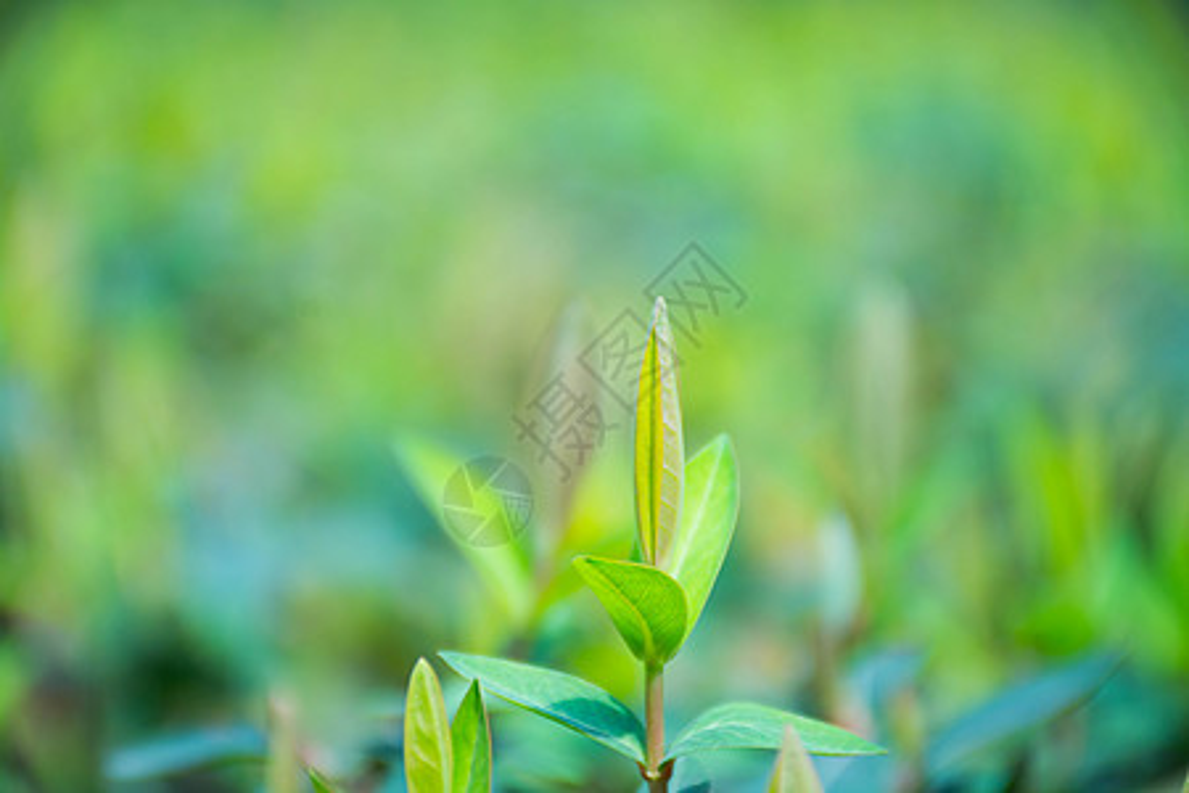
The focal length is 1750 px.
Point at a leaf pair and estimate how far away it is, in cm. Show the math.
Location: (627, 728)
Opposite edges: (442, 654), (881, 749)
Span in the image = sqrt((881 - 442)**2 + (749 - 654)**2) = 449 px
Physical span ~ 6.3 cm
Depth = focal length * physical span / span in the image = 1750 * 6.3 / 449 = 24.6 cm
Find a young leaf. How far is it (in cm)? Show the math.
Location: (659, 442)
Opposite edges: (656, 564), (659, 300)
Span in the image = sqrt((659 - 656)**2 + (564 - 300)**2) = 264 px
Physical span ~ 3.6 cm
Depth = focal length * physical span / span in the image = 1750 * 3.6 / 264 = 23.9 cm
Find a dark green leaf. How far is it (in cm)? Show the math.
Location: (764, 733)
Opposite edges: (685, 728), (881, 749)
Span in the image = sqrt((881 - 685)**2 + (749 - 728)**2) = 197 px
Physical span ~ 2.7 cm
Depth = focal length * physical span / span in the image = 1750 * 2.7 / 197 = 24.0 cm
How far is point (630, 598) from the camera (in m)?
0.24
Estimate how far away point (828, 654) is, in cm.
34.2
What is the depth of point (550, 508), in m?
0.32
